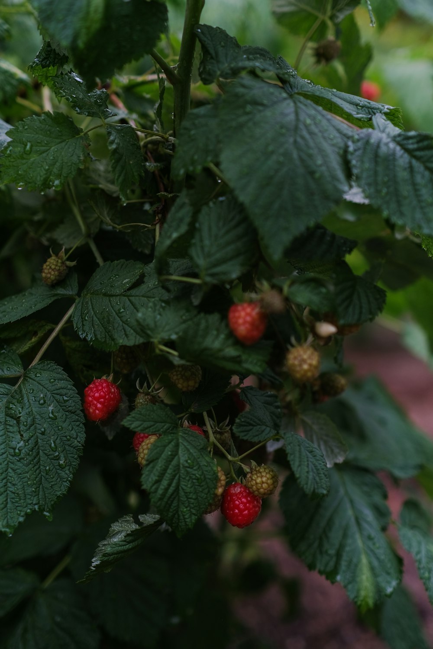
how far away is pixel (27, 449) from the camera in this shot
[cm]
35.1
how far away is the ripe red raspberry near (247, 321) from the camera in this shot
[cm]
30.2
how far away is the thorny stem near (52, 336) from the camera in this shot
[cm]
38.5
